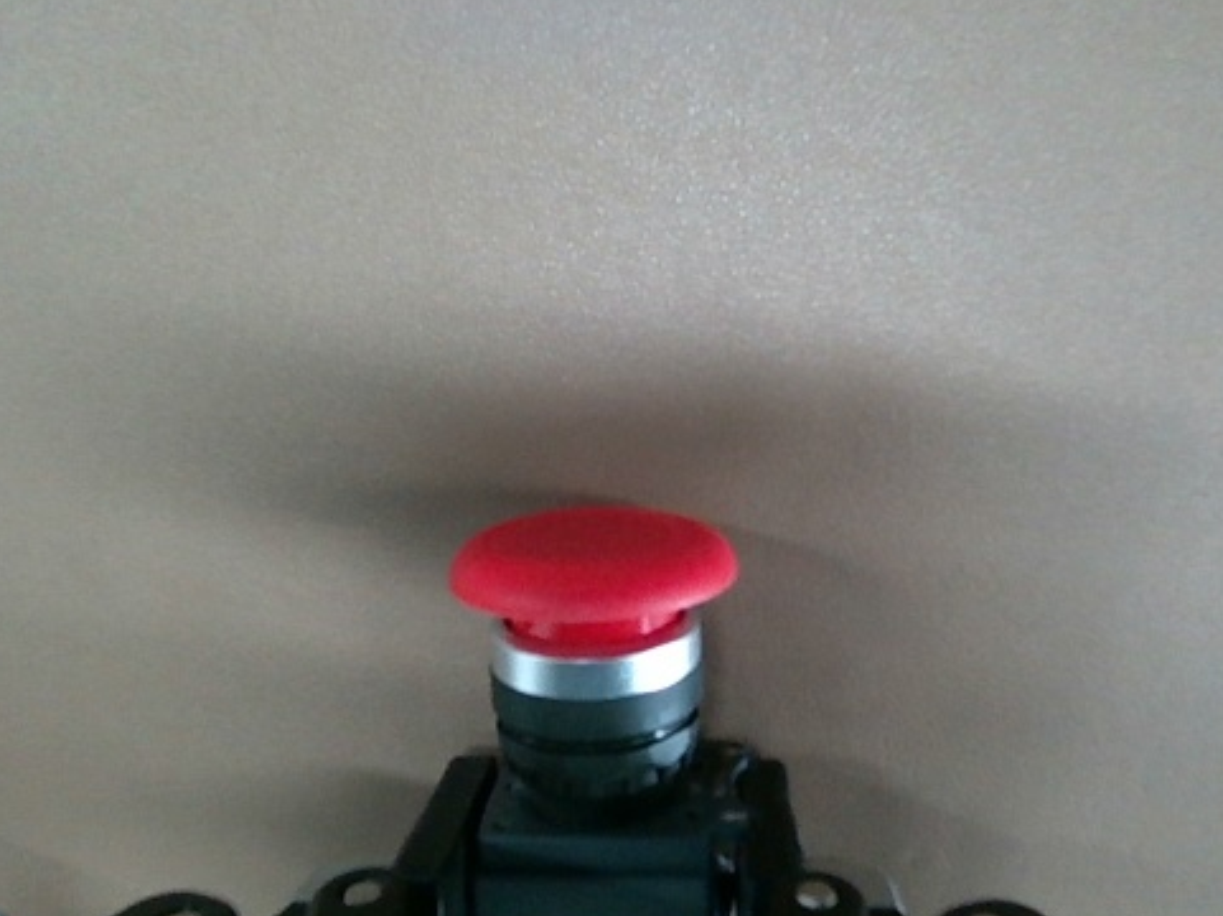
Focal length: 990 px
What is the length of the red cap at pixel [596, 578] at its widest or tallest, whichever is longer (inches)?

1.5in

